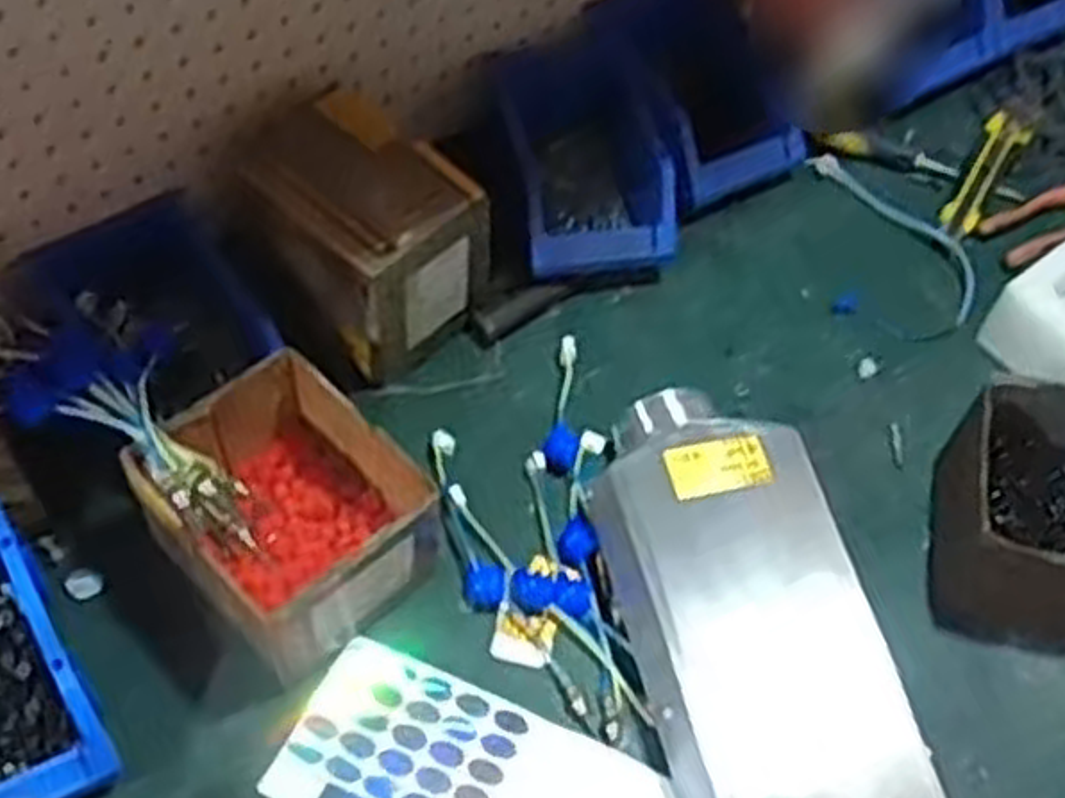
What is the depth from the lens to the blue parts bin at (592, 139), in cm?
95.7
